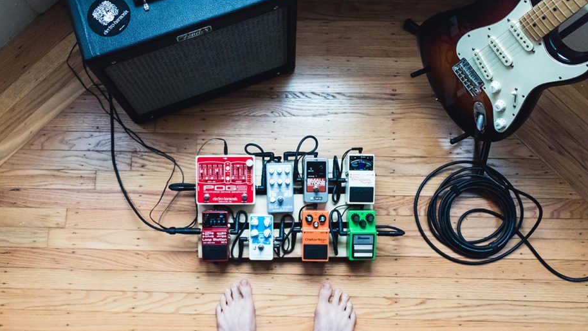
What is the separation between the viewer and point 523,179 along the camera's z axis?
163cm

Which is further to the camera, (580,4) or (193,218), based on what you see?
(193,218)

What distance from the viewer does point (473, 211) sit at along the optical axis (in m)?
1.59

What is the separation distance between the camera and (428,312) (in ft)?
5.04

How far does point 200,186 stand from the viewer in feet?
4.73

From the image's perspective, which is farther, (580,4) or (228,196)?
(228,196)

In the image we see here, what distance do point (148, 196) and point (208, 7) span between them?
0.67 metres

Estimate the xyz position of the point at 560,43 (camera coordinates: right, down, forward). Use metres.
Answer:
(0.70, -0.32, 1.27)

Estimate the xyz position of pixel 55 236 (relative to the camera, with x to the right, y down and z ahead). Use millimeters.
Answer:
(-772, 230, 1554)

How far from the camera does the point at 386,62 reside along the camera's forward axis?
1.71 meters

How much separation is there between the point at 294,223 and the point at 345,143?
344 mm

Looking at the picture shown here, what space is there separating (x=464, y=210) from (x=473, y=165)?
0.16 metres

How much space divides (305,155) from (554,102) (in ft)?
2.90

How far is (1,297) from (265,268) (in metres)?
0.84

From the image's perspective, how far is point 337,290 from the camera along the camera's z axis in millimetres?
1534

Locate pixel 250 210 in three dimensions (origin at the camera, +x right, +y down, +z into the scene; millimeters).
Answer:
(-135, 139, 1503)

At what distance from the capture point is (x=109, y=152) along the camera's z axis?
63.5 inches

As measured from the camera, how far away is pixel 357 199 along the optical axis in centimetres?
147

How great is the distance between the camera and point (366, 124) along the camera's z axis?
65.1 inches

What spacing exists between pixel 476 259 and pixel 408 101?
0.57 m
